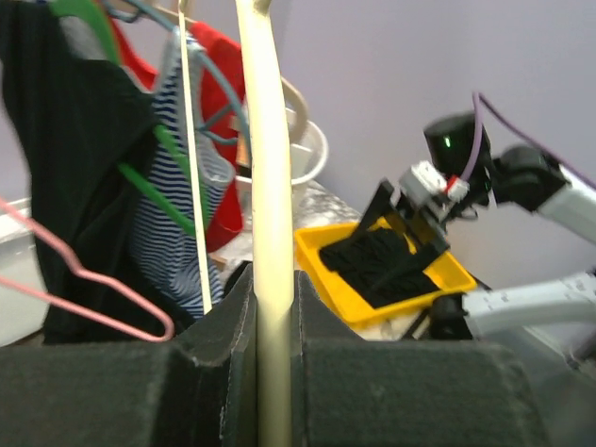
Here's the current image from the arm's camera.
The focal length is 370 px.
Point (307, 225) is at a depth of ninety-three centimetres.
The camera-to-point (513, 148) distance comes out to forty-eight centimetres.
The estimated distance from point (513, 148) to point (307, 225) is fifty-three centimetres.
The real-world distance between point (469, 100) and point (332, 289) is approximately fifty-one centimetres.
